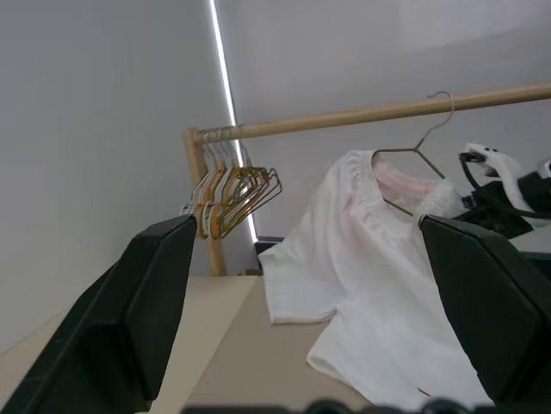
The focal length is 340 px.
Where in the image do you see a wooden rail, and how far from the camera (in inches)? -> x=362, y=115, 25.2 inches
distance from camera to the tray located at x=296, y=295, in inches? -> Not visible.
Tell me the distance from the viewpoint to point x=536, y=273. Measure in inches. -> About 2.6 inches.
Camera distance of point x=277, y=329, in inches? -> About 21.2 inches.
